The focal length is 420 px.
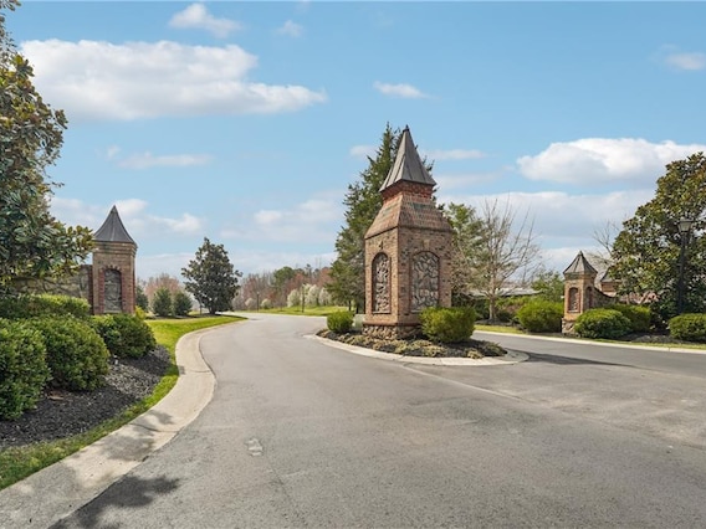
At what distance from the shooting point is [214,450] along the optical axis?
467 cm

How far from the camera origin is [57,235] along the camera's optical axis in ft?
24.9

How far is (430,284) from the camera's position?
14.7 meters

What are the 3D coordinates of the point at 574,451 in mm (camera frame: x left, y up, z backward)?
(-2484, -2098, -4816)

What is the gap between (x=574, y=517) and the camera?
334cm

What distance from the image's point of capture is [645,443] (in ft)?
16.8

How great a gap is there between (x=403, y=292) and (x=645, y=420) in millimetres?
8403

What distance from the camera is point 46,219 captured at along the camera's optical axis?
25.2 feet

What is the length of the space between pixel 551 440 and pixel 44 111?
1007 cm

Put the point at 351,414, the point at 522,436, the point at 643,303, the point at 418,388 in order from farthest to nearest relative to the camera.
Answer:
the point at 643,303, the point at 418,388, the point at 351,414, the point at 522,436

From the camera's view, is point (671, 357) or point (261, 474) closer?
point (261, 474)

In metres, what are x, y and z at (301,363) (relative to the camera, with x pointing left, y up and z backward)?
(1.38, -2.63, -11.27)

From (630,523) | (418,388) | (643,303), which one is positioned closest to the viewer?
(630,523)

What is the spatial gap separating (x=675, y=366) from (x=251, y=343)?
43.8 feet

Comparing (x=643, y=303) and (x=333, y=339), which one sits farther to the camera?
(x=643, y=303)

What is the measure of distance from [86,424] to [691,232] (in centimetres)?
2374

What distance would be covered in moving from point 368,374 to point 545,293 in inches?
986

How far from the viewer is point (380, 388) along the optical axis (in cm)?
816

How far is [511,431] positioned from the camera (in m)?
5.49

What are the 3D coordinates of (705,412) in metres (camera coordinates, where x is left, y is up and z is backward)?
(-5.42, -2.29, -6.66)

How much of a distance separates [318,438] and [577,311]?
20035mm

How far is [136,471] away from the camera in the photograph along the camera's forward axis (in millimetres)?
4010

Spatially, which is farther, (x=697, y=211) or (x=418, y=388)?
(x=697, y=211)
